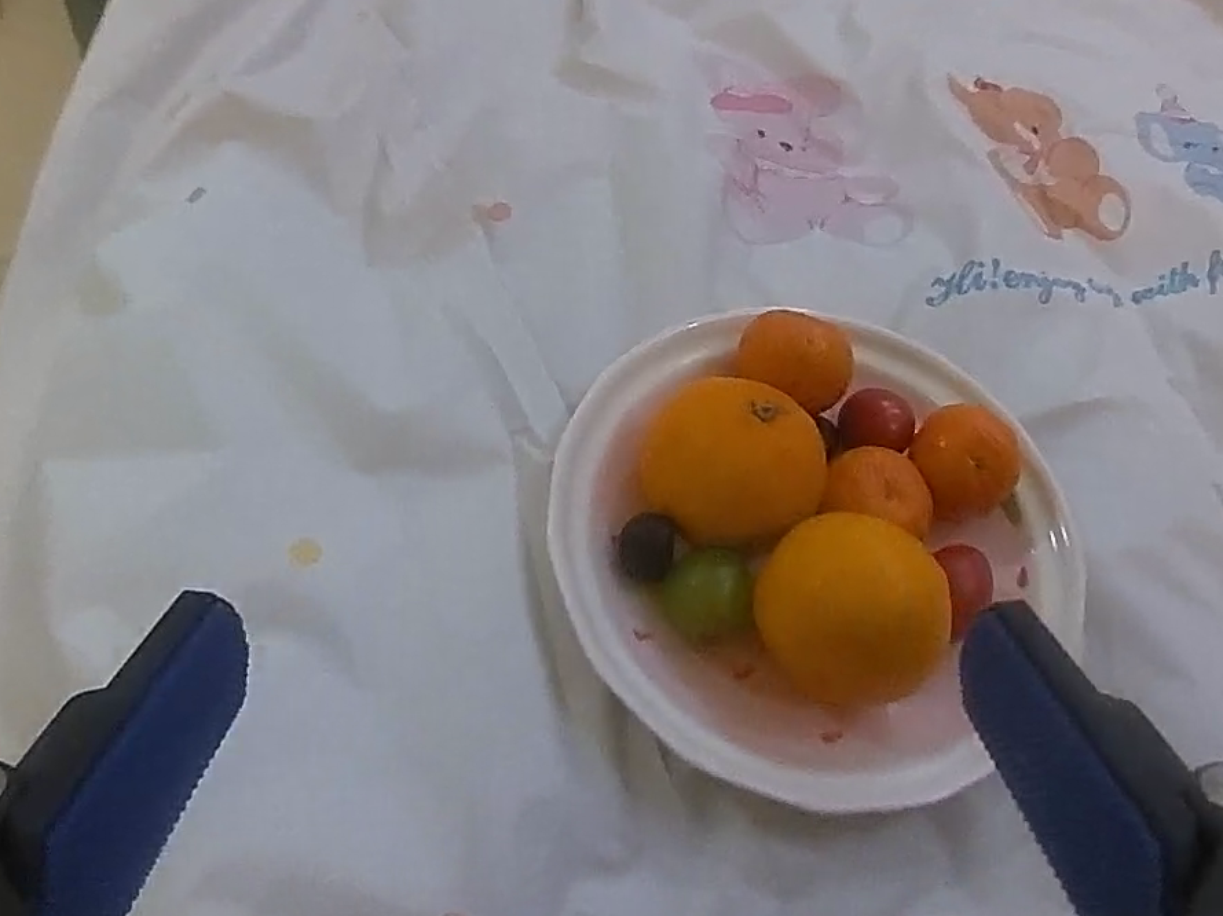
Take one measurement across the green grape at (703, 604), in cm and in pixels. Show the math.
True size: about 3.1 cm
Endpoints: (703, 549), (703, 644)
Size in the image = 644 - 549 = 95 px
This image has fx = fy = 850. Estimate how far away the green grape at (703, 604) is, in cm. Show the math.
Distance from the camera = focal length * true size / size in the image = 850 * 3.1 / 95 = 27.7 cm
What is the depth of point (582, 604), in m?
0.249
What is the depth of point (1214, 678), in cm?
25.4
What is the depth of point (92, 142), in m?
0.343
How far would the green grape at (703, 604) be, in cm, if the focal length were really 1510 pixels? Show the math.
Distance from the camera = focal length * true size / size in the image = 1510 * 3.1 / 95 = 49.3 cm
